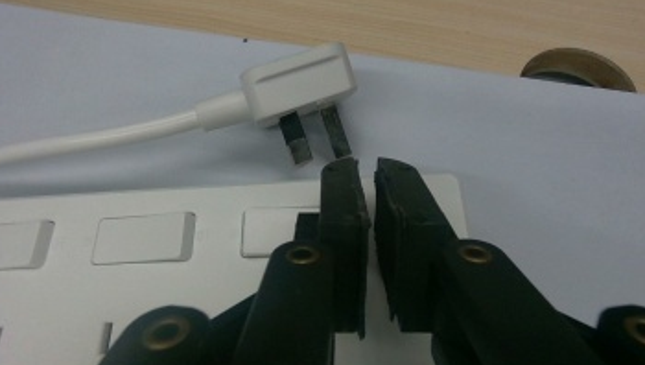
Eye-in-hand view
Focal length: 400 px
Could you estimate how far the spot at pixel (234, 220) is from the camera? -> About 11.6 cm
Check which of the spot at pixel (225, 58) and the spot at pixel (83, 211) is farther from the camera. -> The spot at pixel (225, 58)
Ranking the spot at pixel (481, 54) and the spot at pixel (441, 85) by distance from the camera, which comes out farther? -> The spot at pixel (481, 54)
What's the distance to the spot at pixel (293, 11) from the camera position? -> About 20.8 cm
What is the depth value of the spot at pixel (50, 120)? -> About 17.0 cm
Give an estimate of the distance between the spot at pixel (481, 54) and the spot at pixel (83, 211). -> About 17.5 cm
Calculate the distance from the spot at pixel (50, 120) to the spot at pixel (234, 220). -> About 11.1 cm
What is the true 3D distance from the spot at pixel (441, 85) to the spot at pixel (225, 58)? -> About 9.2 cm
